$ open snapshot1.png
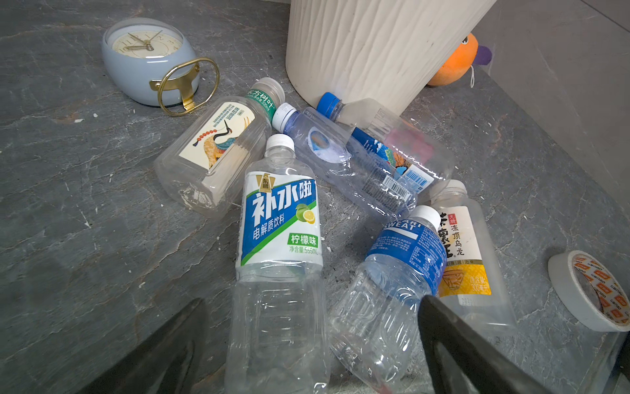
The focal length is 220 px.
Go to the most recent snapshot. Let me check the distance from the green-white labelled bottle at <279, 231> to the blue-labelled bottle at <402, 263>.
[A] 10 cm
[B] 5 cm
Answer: [A]
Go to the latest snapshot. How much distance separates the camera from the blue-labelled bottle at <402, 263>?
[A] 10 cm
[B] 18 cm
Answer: [B]
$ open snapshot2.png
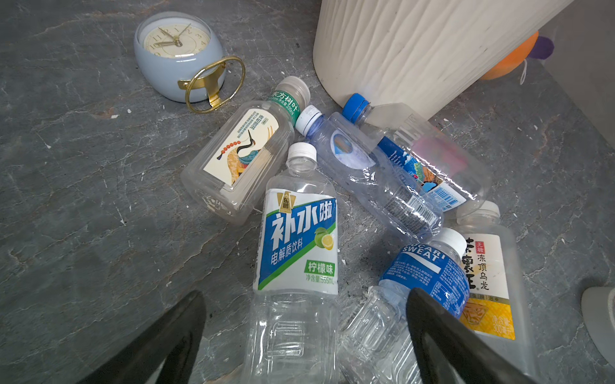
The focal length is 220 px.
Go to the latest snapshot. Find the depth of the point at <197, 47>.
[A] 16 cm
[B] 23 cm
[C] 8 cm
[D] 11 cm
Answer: [B]
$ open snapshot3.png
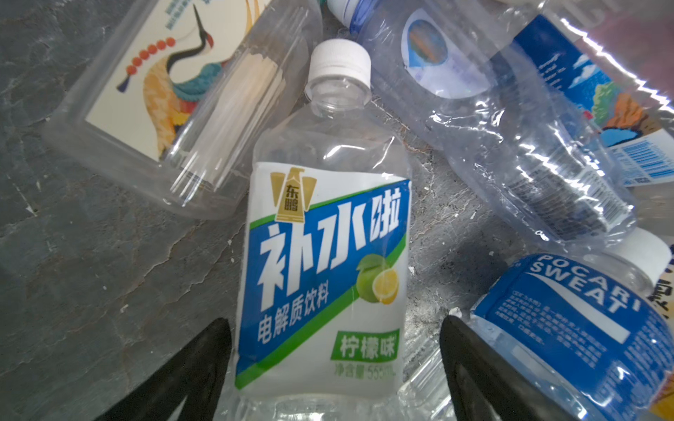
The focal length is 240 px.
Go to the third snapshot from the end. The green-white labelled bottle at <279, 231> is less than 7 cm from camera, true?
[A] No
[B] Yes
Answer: [A]
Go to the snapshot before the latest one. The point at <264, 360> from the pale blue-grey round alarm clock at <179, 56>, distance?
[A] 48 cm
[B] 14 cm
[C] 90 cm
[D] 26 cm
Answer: [D]
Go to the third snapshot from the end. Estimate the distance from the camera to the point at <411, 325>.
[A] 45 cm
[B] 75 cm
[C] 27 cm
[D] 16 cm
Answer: [D]
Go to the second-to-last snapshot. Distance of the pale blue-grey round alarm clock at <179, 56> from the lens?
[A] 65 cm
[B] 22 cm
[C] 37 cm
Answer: [B]
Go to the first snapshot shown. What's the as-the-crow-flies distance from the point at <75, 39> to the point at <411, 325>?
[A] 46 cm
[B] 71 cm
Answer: [A]
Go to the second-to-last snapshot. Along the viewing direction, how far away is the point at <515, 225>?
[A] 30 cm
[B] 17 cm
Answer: [A]
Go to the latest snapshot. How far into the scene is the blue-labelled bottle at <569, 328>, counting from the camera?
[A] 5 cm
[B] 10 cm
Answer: [B]
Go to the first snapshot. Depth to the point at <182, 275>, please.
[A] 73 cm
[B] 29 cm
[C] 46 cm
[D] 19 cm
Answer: [D]
